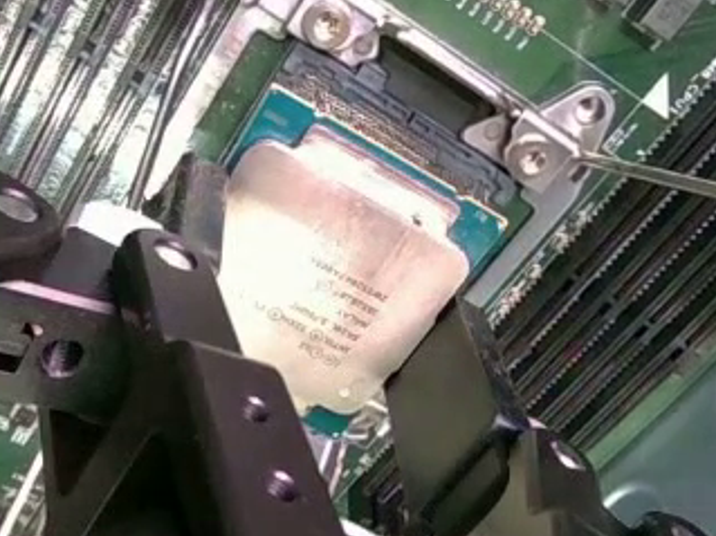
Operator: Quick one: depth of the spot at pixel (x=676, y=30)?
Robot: It's about 16.5 cm away.
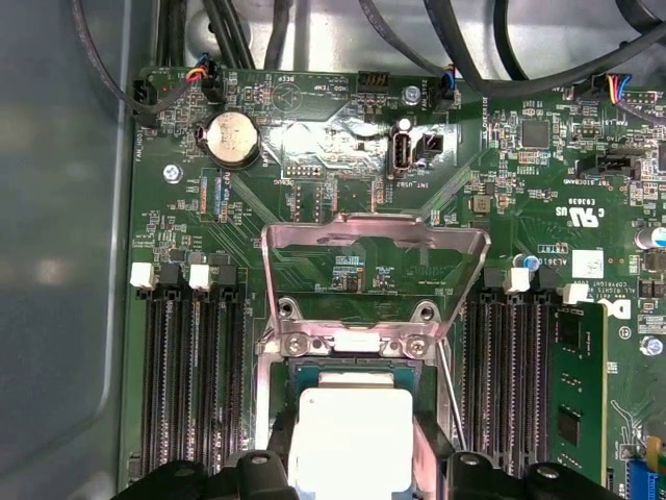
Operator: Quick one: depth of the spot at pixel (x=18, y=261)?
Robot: It's about 10.7 cm away.
